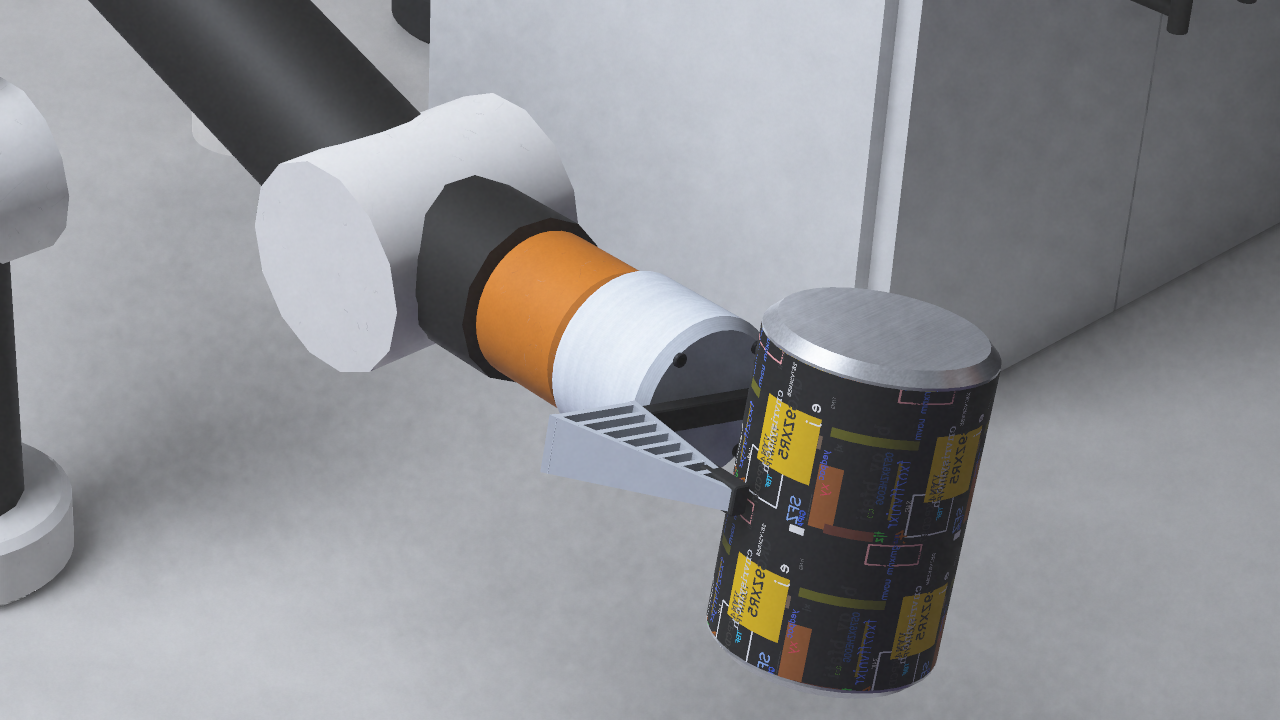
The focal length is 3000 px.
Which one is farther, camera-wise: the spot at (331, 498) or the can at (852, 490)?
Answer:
the spot at (331, 498)
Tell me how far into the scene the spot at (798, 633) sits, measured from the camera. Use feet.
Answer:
about 3.0 ft
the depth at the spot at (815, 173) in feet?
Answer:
about 4.9 ft
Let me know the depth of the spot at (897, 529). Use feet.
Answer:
about 2.9 ft
